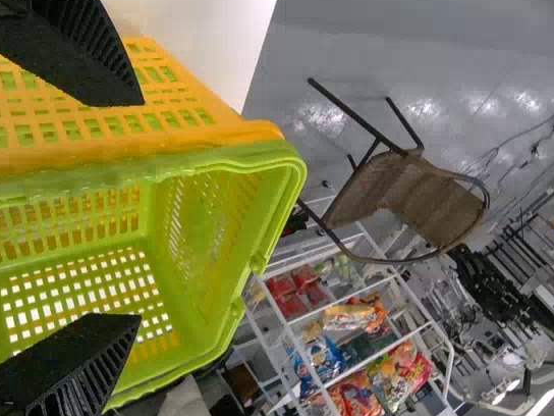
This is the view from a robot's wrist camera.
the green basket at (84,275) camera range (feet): 1.6
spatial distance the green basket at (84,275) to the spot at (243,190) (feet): 0.9
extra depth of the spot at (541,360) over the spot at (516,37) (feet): 4.3
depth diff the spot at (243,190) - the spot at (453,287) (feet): -10.8
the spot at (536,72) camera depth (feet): 8.7
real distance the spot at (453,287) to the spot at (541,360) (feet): 3.2
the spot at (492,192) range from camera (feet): 14.6
